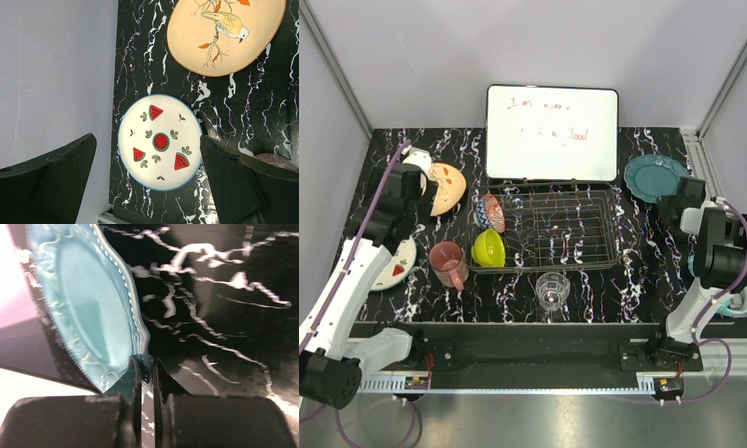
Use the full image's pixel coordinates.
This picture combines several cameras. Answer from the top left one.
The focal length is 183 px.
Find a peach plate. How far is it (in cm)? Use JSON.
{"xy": [224, 32], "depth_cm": 34.2}
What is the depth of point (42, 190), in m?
0.076
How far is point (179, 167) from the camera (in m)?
0.375
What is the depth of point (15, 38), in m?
0.308
